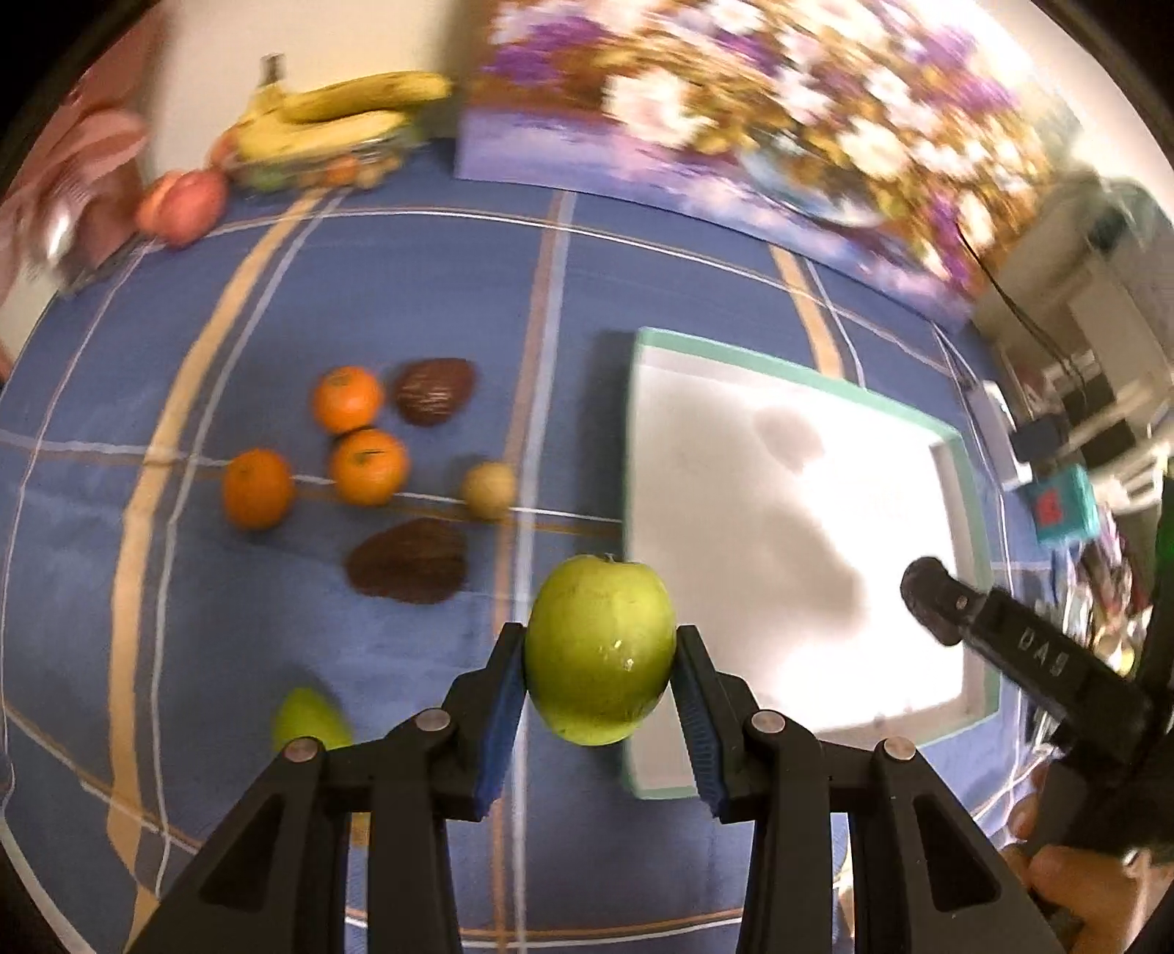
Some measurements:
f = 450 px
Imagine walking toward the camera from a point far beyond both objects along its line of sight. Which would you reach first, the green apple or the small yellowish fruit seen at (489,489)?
the small yellowish fruit
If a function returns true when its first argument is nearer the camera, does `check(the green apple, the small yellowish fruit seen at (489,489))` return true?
yes
